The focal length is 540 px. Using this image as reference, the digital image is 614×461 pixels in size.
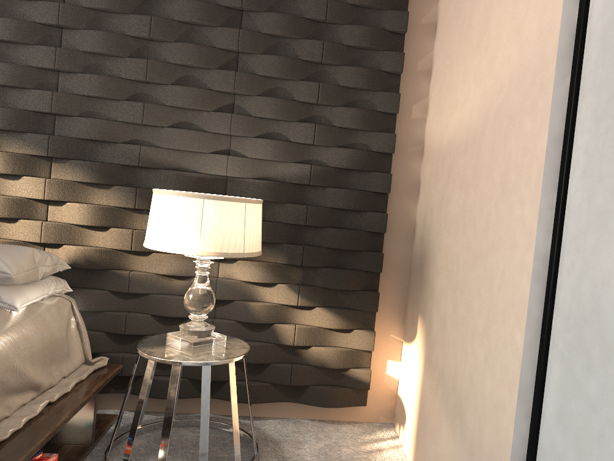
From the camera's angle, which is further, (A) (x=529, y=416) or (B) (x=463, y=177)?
(B) (x=463, y=177)

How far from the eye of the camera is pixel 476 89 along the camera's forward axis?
74.0 inches

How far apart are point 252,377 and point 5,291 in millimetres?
1133

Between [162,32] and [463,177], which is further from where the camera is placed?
[162,32]

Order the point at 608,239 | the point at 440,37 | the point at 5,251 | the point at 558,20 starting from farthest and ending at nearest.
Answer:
the point at 440,37 > the point at 5,251 > the point at 558,20 > the point at 608,239

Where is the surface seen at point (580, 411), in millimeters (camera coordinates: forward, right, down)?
(1094, 581, 386)

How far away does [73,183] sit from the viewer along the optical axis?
2639 mm

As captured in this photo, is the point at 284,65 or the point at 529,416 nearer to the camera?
the point at 529,416

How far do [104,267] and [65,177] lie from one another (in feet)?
1.49

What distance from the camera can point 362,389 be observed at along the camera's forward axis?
2.71 meters

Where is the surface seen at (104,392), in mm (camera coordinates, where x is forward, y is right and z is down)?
(2707, -960, 775)

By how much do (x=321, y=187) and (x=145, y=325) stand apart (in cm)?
107

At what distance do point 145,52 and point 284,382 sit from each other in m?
1.71

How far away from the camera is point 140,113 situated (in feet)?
8.54

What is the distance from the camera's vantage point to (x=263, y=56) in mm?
2609

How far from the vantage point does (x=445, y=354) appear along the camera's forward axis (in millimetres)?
1964

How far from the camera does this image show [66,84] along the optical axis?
2628 millimetres

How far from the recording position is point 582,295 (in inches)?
44.3

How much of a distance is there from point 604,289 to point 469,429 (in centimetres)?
77

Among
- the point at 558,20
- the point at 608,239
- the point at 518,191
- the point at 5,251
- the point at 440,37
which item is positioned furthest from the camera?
the point at 440,37

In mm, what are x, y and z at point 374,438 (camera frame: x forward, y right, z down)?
(2619, 330, 1014)

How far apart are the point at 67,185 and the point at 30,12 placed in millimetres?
797

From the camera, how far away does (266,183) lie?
2629mm
